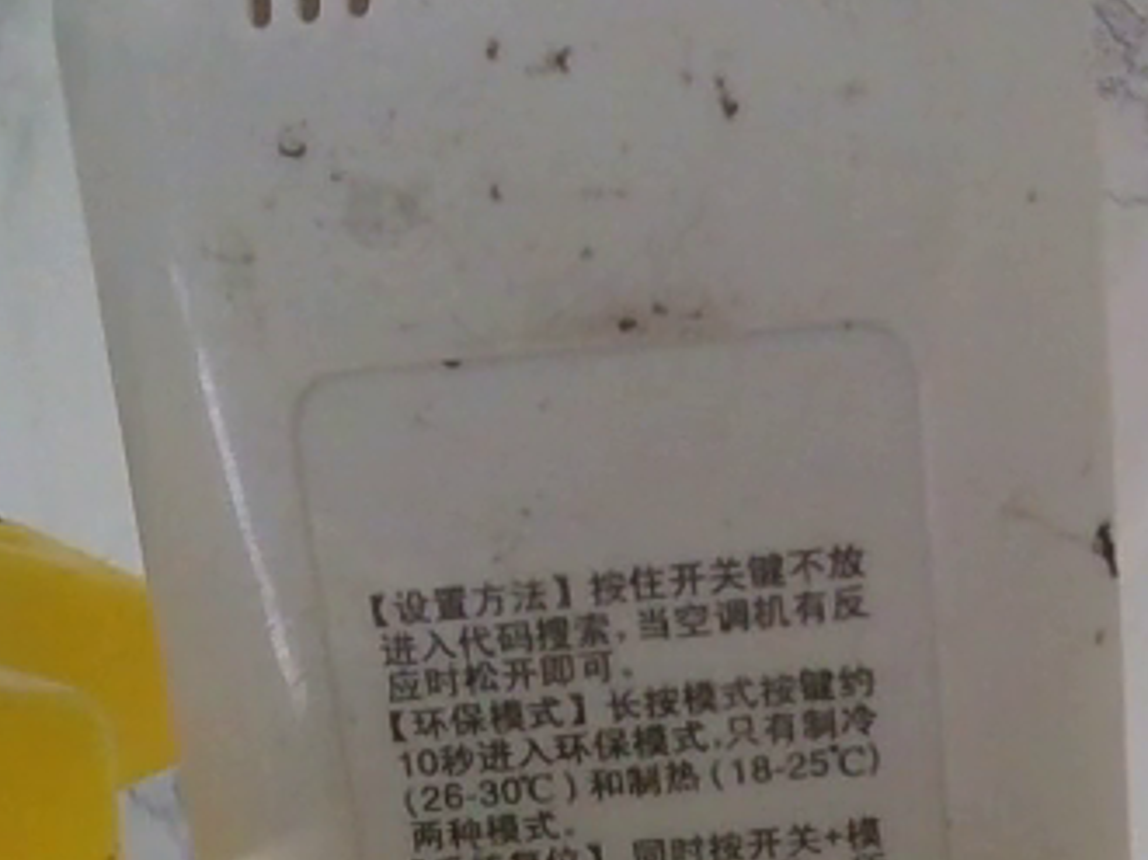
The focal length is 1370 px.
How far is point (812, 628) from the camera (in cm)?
7.1
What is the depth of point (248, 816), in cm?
7.4
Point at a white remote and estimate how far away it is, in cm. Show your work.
Position in the image: (627, 342)
Edges: (161, 627), (1116, 579)
Span in the image = sqrt((1116 - 161)^2 + (627 - 579)^2) = 956 px
Physical span: about 5.1 cm
Depth = focal length * physical span / span in the image = 1370 * 5.1 / 956 = 7.3 cm
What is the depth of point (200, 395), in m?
0.070
